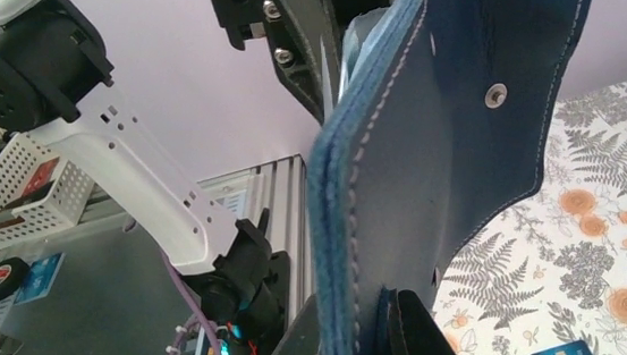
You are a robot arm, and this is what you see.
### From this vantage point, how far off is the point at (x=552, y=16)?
0.132 meters.

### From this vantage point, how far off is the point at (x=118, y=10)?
0.671 meters.

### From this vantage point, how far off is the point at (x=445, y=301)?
0.540 meters.

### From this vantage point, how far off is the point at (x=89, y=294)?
0.756 meters.

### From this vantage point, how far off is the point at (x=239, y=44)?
0.205 meters.

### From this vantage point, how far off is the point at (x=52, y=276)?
0.817 meters.

